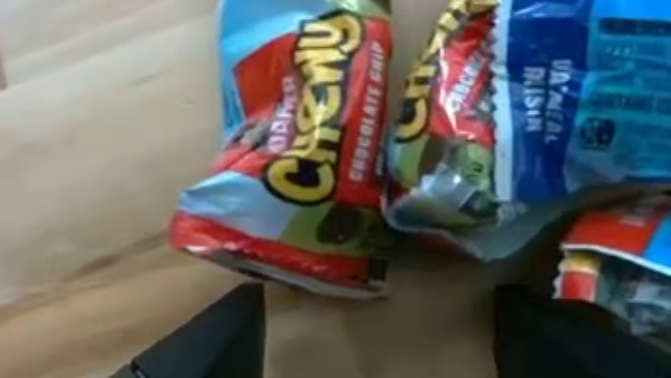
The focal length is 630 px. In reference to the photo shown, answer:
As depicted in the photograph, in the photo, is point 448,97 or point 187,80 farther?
point 187,80

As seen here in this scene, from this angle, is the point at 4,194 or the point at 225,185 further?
the point at 4,194

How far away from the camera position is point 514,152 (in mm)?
93

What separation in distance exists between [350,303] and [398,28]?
0.055 meters

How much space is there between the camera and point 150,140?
0.409ft

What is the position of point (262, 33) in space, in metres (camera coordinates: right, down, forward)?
(-0.012, -0.025, 0.102)

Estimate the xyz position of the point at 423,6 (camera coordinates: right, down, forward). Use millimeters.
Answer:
(18, -37, 127)

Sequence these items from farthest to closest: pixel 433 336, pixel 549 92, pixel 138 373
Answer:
pixel 433 336 > pixel 549 92 > pixel 138 373

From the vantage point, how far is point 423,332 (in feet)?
0.368

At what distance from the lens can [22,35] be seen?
13.2cm

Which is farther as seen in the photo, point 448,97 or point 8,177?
point 8,177

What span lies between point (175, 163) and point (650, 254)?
0.084 m

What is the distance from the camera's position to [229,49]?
0.105 metres

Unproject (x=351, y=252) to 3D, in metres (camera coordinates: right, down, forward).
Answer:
(0.003, 0.010, 0.098)

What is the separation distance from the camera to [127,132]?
125mm

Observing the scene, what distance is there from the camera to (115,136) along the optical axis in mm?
125

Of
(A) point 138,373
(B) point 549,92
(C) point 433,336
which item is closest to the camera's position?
(A) point 138,373

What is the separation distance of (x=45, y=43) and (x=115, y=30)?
0.015 m

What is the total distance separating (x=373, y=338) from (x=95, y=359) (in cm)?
5.1

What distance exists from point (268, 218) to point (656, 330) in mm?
58

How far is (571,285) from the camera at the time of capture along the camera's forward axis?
92mm

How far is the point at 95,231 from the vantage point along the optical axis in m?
0.120
